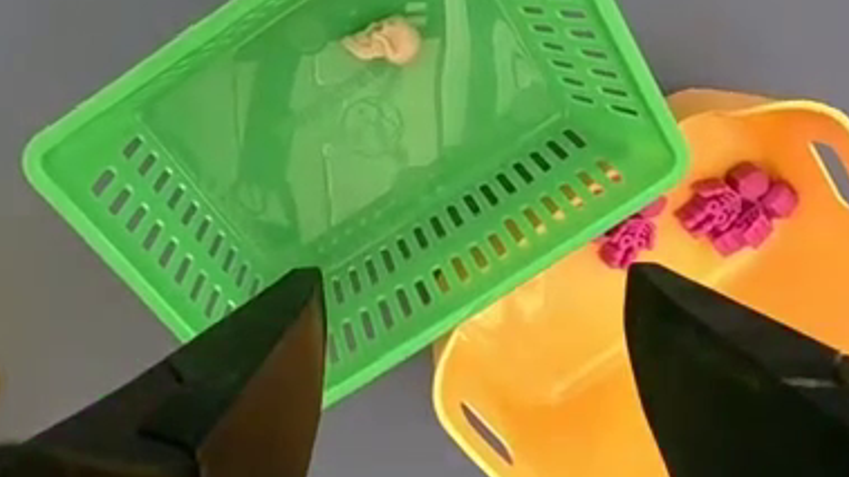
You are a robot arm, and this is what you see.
The side of the image the green tray at <269, 155> must move toward to reach the orange tray at <534, 390> is the right.
the on-screen vertical direction for getting the green tray at <269, 155> to the orange tray at <534, 390> is down
